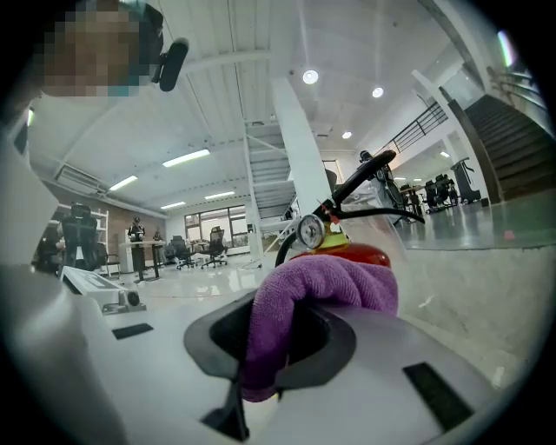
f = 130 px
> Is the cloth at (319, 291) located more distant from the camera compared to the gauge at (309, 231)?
No
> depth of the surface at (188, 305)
About 2.9 feet
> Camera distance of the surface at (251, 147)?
About 6.0 feet
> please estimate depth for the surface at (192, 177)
About 12.7 feet
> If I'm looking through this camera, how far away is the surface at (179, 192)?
About 14.8 feet
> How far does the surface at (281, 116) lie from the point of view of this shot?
About 4.2 feet
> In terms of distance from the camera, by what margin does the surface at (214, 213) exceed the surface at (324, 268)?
About 18.0 feet
